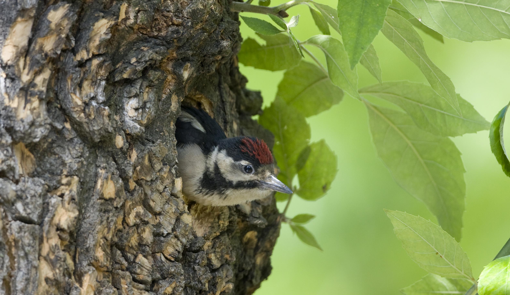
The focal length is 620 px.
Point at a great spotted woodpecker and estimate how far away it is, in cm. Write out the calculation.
Pixel: (222, 163)
Opposite edges: (175, 132), (292, 192)
Size in the image = sqrt((292 - 175)**2 + (192 - 132)**2) = 131 px
Actual size ~ 8.5 cm
Depth = focal length * actual size / size in the image = 620 * 8.5 / 131 = 40.2 cm
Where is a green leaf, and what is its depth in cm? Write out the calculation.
Pixel: (421, 165)
Opposite edges: (369, 103), (461, 227)
Size in the image = sqrt((461 - 369)**2 + (227 - 103)**2) = 154 px
Actual size ~ 9.9 cm
Depth = focal length * actual size / size in the image = 620 * 9.9 / 154 = 39.9 cm
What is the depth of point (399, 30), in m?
0.314
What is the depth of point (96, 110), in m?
0.306
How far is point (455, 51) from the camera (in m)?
0.542
